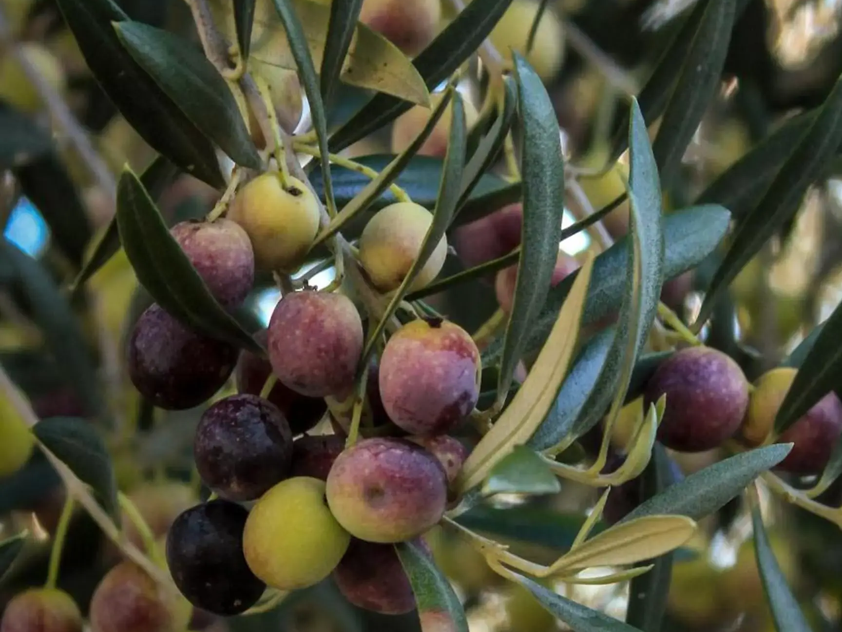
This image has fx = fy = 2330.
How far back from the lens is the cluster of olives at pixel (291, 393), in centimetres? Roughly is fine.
35 cm.

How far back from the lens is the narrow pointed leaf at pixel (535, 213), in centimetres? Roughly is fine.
32 cm.

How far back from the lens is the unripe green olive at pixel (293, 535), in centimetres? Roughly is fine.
32 cm.

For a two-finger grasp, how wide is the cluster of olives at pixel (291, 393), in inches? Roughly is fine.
2 in.

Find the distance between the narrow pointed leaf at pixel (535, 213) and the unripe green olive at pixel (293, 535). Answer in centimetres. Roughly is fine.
6 cm.

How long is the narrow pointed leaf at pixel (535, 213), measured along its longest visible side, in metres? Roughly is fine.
0.05 m.

